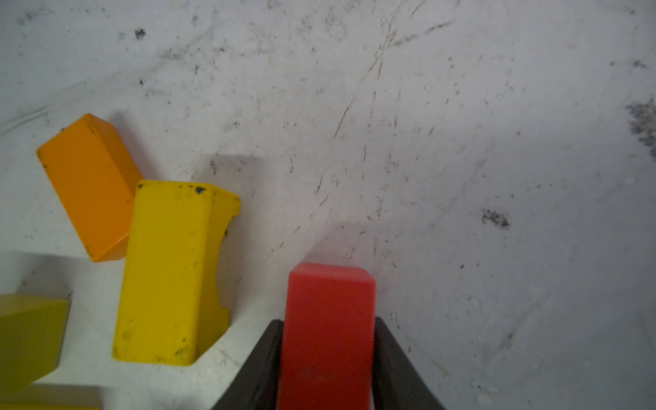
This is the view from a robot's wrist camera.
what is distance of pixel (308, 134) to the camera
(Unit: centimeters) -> 11.4 cm
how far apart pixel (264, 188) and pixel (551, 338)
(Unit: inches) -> 5.6 in
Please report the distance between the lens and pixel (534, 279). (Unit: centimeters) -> 10.2 cm
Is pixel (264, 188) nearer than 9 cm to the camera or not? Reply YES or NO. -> NO
